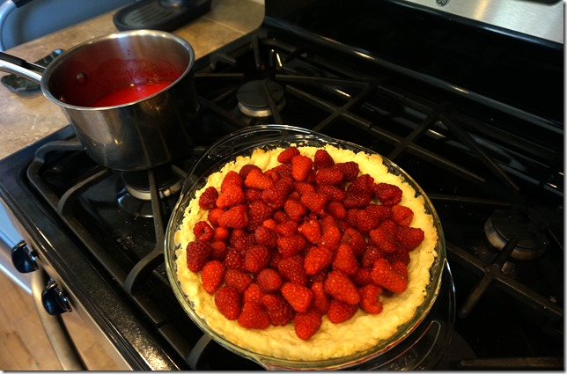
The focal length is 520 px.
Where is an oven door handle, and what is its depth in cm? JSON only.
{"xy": [55, 328], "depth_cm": 52.6}
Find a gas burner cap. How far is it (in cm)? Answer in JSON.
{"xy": [518, 230], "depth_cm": 46.2}
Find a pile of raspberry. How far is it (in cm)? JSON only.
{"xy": [301, 242], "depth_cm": 44.2}
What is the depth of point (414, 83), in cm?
59.6
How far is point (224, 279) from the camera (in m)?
0.43
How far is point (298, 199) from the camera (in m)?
0.48
